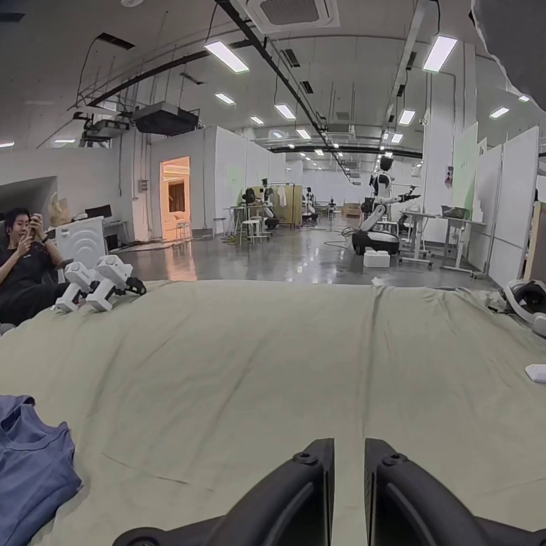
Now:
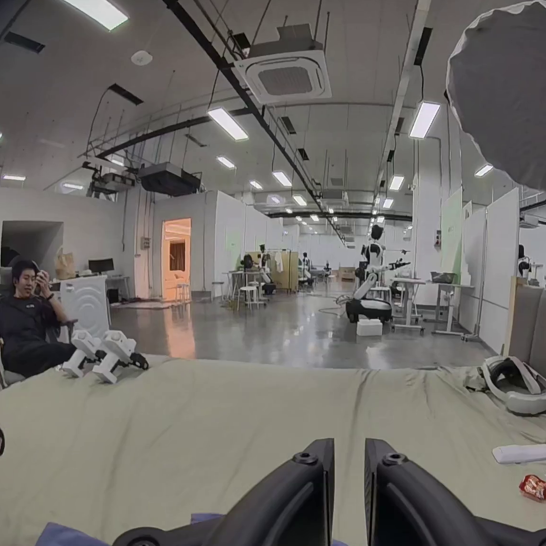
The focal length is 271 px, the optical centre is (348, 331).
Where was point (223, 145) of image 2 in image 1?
[222, 80]
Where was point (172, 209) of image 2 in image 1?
[169, 149]
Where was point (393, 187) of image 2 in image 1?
[403, 122]
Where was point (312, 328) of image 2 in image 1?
[317, 260]
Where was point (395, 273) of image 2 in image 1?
[403, 206]
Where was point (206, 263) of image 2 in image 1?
[207, 200]
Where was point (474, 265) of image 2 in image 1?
[487, 202]
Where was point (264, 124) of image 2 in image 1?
[266, 55]
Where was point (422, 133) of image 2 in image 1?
[436, 67]
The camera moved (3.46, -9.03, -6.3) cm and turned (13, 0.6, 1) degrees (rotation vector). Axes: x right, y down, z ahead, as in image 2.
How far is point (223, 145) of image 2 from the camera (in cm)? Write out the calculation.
Same point in image 1: (222, 80)
Lens distortion: too large to triangulate
Estimated depth ≈ 539.1 cm
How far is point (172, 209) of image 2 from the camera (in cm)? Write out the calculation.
Same point in image 1: (169, 149)
Lens distortion: too large to triangulate
Estimated depth ≈ 592.6 cm
